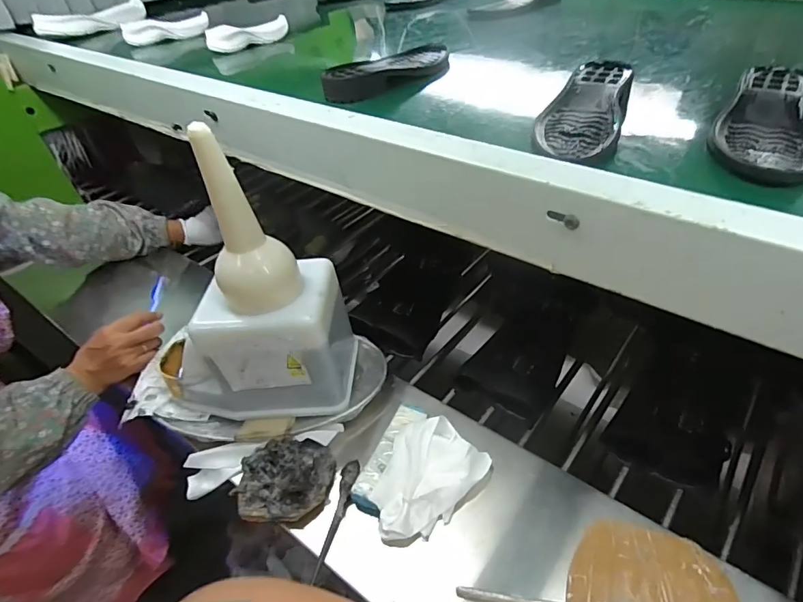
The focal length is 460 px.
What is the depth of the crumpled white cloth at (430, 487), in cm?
52.7
